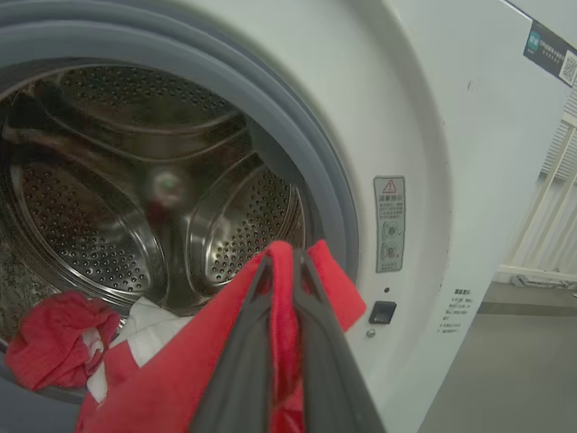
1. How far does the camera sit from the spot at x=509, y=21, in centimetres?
18.8
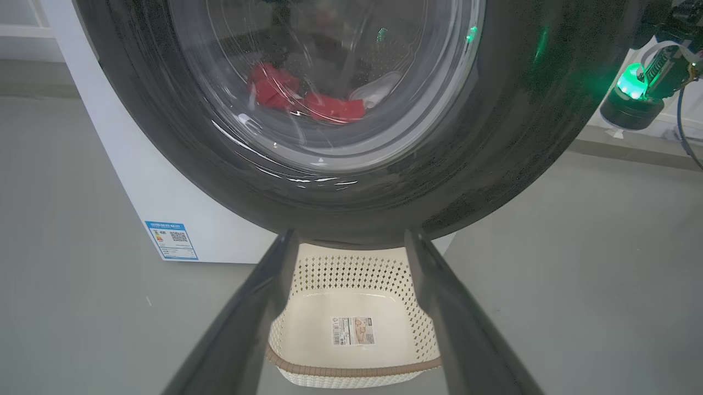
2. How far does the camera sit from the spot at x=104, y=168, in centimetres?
76.8
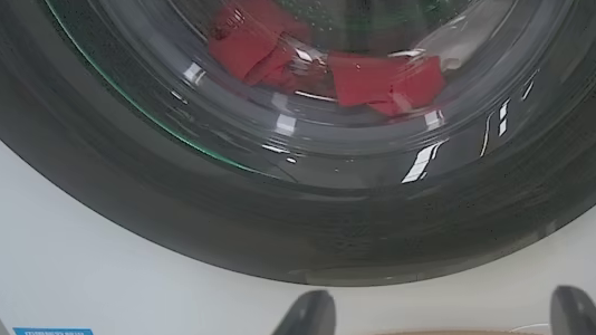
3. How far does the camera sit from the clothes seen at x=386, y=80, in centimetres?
45.1
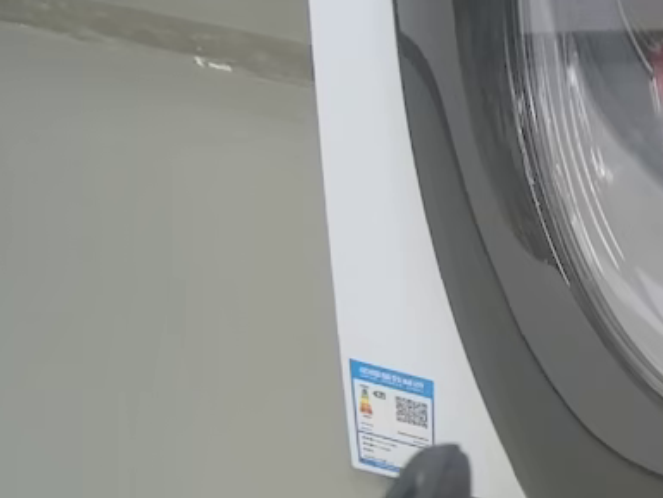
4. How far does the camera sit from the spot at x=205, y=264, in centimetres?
105.1
